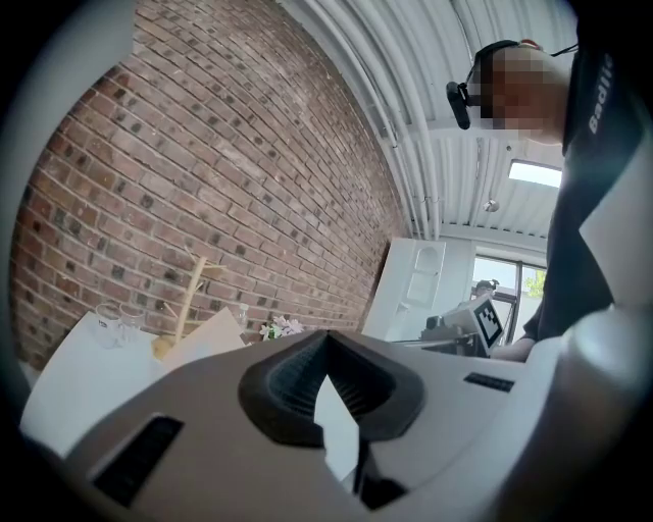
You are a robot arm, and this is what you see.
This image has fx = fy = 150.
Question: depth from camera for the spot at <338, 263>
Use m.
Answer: 1.05

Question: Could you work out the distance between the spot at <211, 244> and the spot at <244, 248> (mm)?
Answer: 126

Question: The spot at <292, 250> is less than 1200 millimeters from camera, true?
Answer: Yes

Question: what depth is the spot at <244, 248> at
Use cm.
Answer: 57

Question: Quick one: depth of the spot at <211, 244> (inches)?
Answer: 19

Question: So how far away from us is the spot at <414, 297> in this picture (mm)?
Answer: 1296

